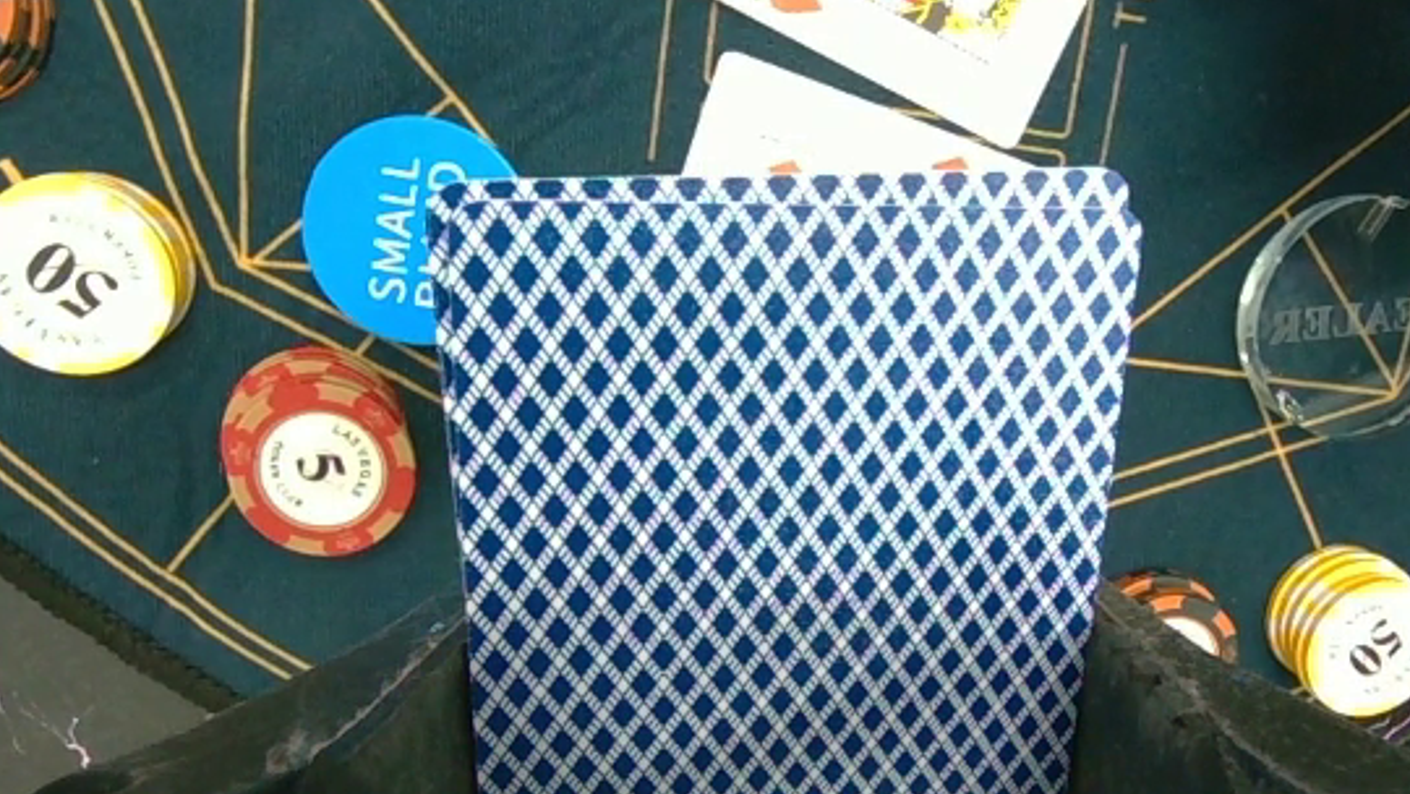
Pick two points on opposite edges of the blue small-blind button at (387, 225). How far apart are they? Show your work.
Physical span ~ 4.8 cm
Endpoints: (346, 315), (438, 119)
Span in pixels = sqrt((438 - 346)**2 + (315 - 119)**2) = 217 px
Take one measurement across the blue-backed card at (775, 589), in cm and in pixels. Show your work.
Physical span ~ 6.2 cm
Endpoints: (467, 609), (1098, 569)
Span in pixels = sqrt((1098 - 467)**2 + (609 - 569)**2) = 632 px
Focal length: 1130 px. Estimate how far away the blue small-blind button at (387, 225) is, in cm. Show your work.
Distance from the camera = focal length * physical span / span in pixels = 1130 * 4.8 / 217 = 25.0 cm
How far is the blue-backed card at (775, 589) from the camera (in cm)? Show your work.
Distance from the camera = focal length * physical span / span in pixels = 1130 * 6.2 / 632 = 11.1 cm
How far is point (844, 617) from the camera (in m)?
0.11
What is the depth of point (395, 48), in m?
0.24
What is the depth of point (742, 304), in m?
0.10
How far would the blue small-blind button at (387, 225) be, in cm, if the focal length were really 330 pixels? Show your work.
Distance from the camera = focal length * physical span / span in pixels = 330 * 4.8 / 217 = 7.3 cm
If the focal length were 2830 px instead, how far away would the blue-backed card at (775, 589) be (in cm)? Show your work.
Distance from the camera = focal length * physical span / span in pixels = 2830 * 6.2 / 632 = 27.8 cm
